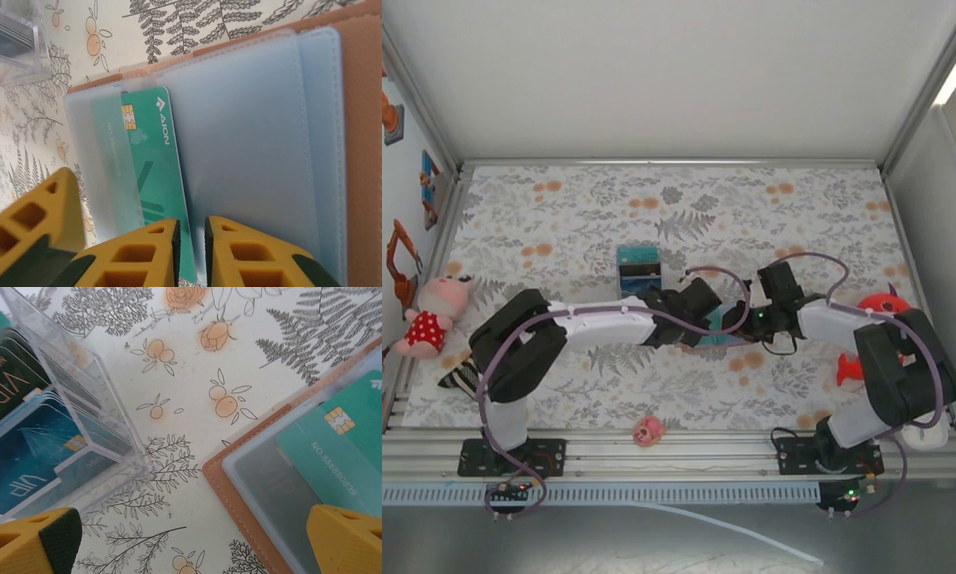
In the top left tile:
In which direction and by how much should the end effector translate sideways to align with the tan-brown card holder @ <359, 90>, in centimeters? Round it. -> 4 centimeters right
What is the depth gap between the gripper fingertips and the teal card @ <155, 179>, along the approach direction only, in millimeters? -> Roughly 17 millimeters
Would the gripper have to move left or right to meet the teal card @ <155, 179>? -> Left
